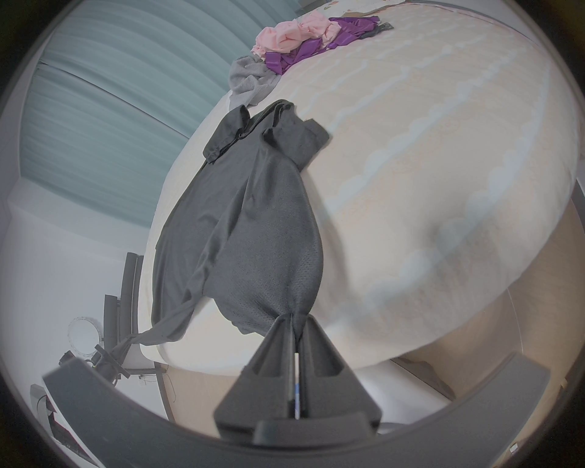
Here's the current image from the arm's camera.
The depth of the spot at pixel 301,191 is 13.4 centimetres.
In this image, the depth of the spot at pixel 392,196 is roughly 9.8 centimetres.
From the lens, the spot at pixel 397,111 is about 10.9 centimetres away.
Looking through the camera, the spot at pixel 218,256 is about 18.7 centimetres away.
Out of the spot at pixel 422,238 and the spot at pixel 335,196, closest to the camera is the spot at pixel 422,238.
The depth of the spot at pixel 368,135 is 12.1 centimetres.
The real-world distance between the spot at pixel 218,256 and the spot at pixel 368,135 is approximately 21.2 centimetres.
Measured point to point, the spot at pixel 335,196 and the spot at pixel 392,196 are 4.5 centimetres apart.
